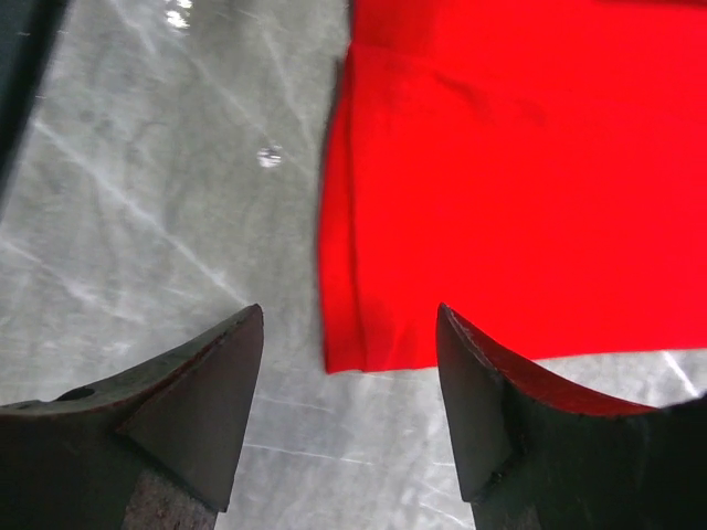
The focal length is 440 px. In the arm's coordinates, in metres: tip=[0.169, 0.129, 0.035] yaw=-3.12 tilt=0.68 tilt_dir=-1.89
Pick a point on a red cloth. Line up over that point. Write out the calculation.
Red cloth: pixel (516, 176)
Spot straight below the gripper: (332, 292)
Gap right in the picture ~ 0.080 m
Gap up in the picture ~ 0.044 m
Picture right, in the arm's axes = (cos(yaw), sin(yaw)) = (cos(-3.12), sin(-3.12)) = (-1.000, -0.022)
Picture up, in the arm's axes = (-sin(yaw), cos(yaw)) = (0.022, -1.000)
Move = gap right * picture right + gap up * picture up = 0.080 * (-1.000, -0.022) + 0.044 * (0.022, -1.000) = (-0.079, -0.046) m
Target = tip + move = (0.169, 0.129) + (-0.079, -0.046) = (0.090, 0.083) m
Length of the move = sqrt((-0.079)**2 + (-0.046)**2) = 0.091 m
Already lined up (within 0.02 m)? 0.091 >= 0.02, so no
